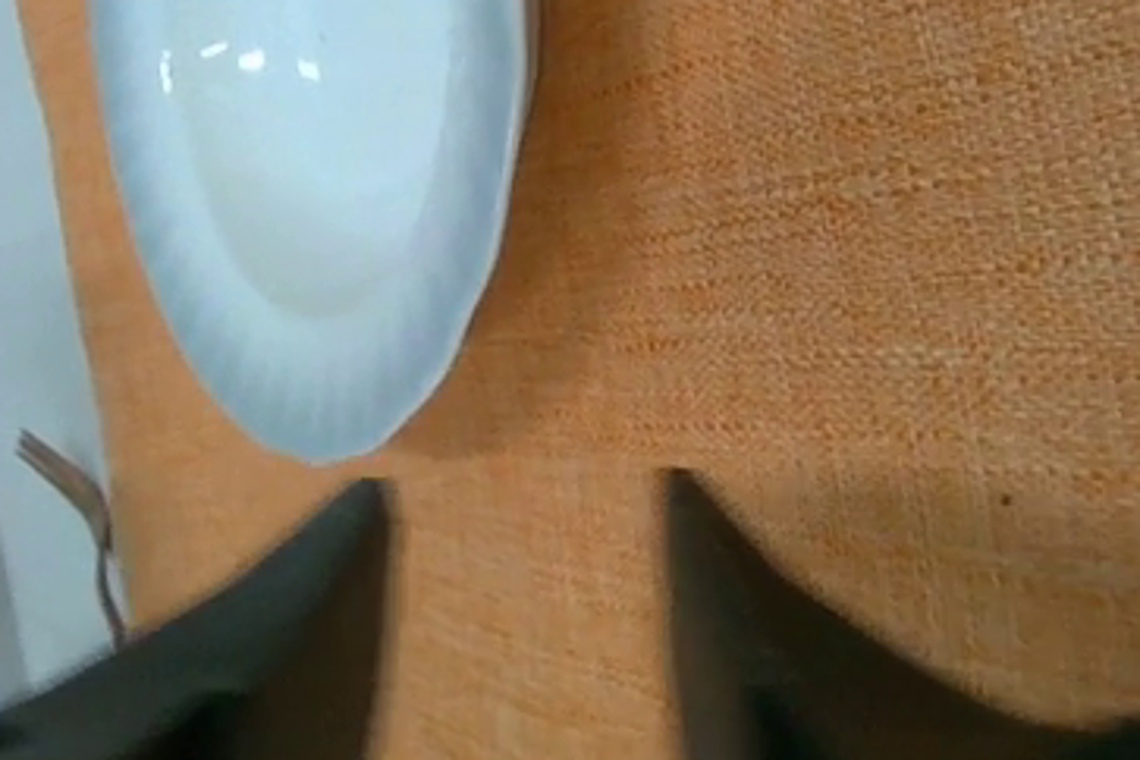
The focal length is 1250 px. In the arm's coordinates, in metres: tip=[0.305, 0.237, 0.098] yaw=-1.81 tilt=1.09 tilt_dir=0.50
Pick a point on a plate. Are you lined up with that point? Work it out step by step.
Plate: pixel (306, 17)
Going straight down, the gripper lands at: (854, 425)
Offset right in the image ≈ -0.151 m
Offset up in the image ≈ 0.071 m
Image right, in the arm's axes = (cos(yaw), sin(yaw)) = (cos(-1.81), sin(-1.81)) = (-0.237, -0.972)
Image up, in the arm's axes = (-sin(yaw), cos(yaw)) = (0.972, -0.237)
Move = offset right * image right + offset up * image up = -0.151 * (-0.237, -0.972) + 0.071 * (0.972, -0.237) = (0.105, 0.130) m
New position = tip + move = (0.305, 0.237) + (0.105, 0.130) = (0.410, 0.367) m
Length of the move = sqrt(0.105^2 + 0.130^2) = 0.167 m
Lined up (within 0.02 m)? 0.167 >= 0.02, so no
